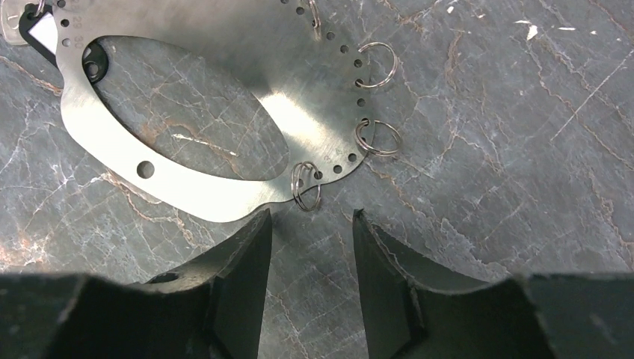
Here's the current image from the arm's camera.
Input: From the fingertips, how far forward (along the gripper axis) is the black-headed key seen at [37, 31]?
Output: 0.076 m
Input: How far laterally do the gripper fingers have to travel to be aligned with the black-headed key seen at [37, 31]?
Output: 0.136 m left
